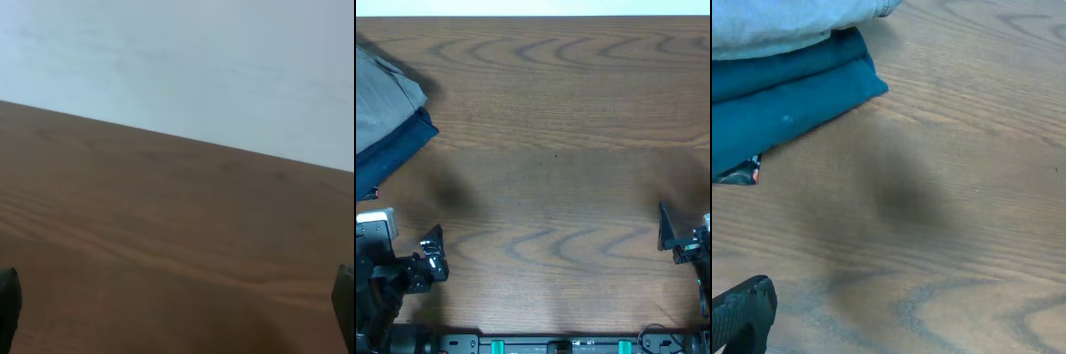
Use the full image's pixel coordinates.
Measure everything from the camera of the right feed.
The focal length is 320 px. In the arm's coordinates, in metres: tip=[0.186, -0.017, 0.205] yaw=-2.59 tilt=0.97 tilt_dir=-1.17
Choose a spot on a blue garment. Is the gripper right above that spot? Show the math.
Blue garment: at (739, 93)
Where the gripper would land: (873, 330)
Gap right in the image ≈ -0.136 m
Gap up in the image ≈ 0.179 m
Image right, in the arm's axes = (cos(yaw), sin(yaw)) = (cos(-2.59), sin(-2.59)) = (-0.852, -0.524)
Image up, in the arm's axes = (-sin(yaw), cos(yaw)) = (0.524, -0.852)
Move = gap right × image right + gap up × image up = -0.136 × (-0.852, -0.524) + 0.179 × (0.524, -0.852) = (0.210, -0.081) m
Target = tip + move = (0.186, -0.017) + (0.210, -0.081) = (0.396, -0.098) m
Length of the move = √(0.210² + (-0.081)²) = 0.225 m
Lined up (within 0.02 m)? 0.225 ≥ 0.02, so no
